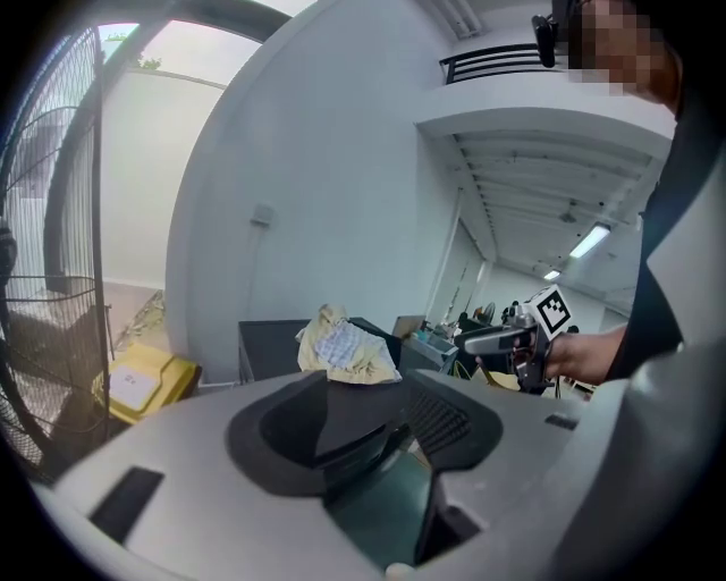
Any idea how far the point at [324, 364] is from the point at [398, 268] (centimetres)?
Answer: About 117 centimetres apart.
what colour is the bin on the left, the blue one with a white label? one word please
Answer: yellow
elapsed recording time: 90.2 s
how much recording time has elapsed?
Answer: 90.2 seconds of recording time have elapsed.
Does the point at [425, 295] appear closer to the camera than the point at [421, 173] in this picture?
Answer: nope
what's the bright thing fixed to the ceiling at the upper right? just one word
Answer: light
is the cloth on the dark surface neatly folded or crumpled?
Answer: crumpled up
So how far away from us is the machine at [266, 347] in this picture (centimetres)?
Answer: I'd estimate 44 centimetres.
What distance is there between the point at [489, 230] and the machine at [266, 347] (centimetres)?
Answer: They're about 432 centimetres apart.
